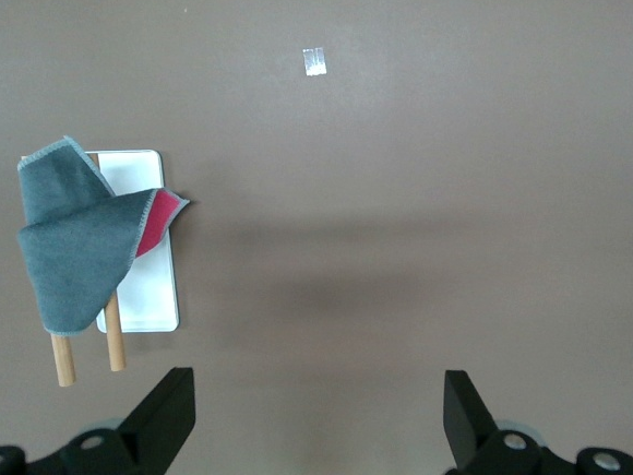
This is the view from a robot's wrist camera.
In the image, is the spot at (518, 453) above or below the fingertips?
below
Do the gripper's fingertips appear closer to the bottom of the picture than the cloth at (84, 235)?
yes
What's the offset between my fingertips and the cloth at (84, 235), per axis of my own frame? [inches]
left: 9.6; up: 1.0; forward: 9.5
